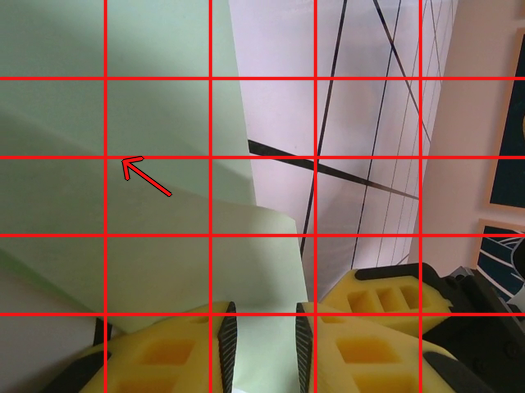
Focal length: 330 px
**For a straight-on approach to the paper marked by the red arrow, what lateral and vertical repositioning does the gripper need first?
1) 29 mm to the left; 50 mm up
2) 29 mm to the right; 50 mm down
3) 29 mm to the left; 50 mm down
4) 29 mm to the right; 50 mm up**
1)

